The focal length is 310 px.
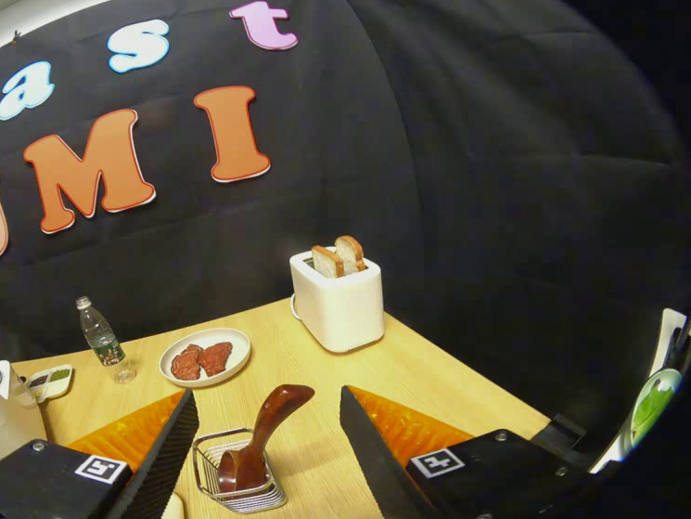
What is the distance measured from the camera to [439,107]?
75.0cm

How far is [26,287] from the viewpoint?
45.6cm

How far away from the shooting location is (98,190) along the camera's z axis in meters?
0.521

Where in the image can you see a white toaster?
[337, 297]

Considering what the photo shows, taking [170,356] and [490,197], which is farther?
[490,197]

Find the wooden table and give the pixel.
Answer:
[316,515]

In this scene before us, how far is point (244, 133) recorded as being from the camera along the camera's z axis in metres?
0.664

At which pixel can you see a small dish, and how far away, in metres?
(52, 379), 0.380 metres

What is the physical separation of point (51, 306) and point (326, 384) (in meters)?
0.791

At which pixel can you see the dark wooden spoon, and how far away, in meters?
(261,436), 0.189 meters

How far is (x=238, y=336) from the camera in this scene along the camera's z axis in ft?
1.822

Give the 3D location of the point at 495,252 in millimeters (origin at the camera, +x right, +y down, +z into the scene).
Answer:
(431, -23, 762)

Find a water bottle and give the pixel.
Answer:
(99, 334)

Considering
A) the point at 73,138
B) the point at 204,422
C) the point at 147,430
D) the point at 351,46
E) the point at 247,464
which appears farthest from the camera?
the point at 351,46

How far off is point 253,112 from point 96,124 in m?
0.421

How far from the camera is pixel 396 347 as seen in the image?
488mm

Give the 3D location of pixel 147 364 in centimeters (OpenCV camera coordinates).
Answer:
(-41.1, 26.5, 49.8)

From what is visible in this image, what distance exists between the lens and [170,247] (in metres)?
0.645

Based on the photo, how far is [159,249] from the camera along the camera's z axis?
2.074ft

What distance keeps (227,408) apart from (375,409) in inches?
14.30

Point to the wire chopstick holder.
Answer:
(237, 478)

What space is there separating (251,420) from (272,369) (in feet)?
0.418

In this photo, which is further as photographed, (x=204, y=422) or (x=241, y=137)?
(x=241, y=137)
